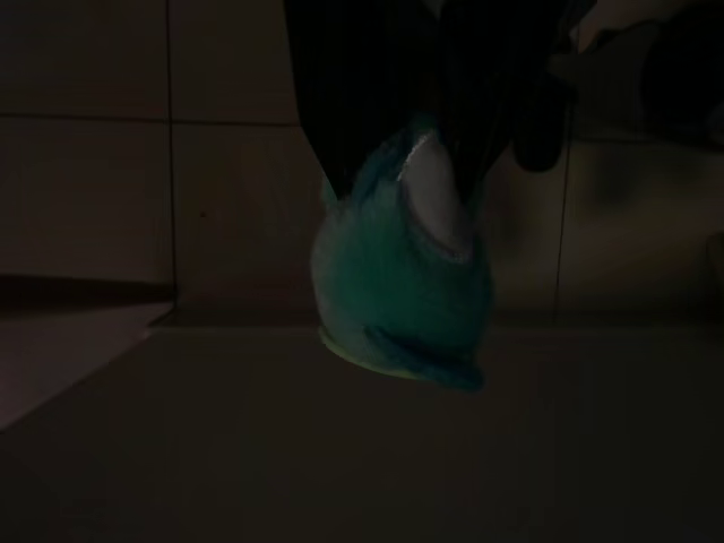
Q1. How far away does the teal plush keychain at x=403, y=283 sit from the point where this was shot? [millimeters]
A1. The camera is 73 millimetres from the teal plush keychain at x=403, y=283.

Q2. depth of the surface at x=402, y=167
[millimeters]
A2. About 69 millimetres from the camera.

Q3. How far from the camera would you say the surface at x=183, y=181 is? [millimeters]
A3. I'd say 667 millimetres.

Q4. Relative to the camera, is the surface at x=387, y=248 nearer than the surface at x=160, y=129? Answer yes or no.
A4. yes

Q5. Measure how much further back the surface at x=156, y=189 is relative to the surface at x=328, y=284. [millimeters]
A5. The surface at x=156, y=189 is farther by 586 millimetres.

